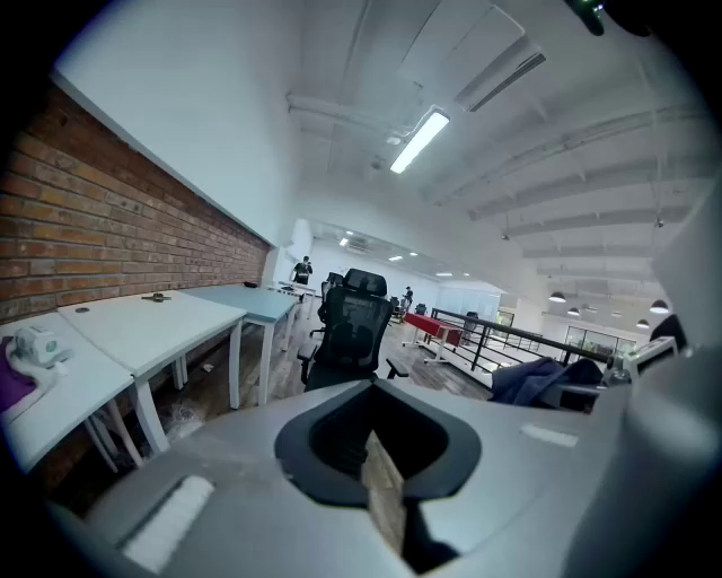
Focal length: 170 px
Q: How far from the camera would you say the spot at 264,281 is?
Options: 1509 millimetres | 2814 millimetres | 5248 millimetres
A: 2814 millimetres
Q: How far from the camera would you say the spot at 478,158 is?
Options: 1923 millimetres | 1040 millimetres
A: 1923 millimetres
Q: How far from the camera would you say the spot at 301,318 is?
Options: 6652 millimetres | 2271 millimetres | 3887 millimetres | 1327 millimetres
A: 3887 millimetres
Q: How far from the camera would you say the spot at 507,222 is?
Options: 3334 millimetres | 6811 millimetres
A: 3334 millimetres
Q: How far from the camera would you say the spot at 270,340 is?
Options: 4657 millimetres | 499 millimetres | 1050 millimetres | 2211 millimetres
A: 1050 millimetres
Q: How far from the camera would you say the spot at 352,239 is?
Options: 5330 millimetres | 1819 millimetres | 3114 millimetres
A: 5330 millimetres
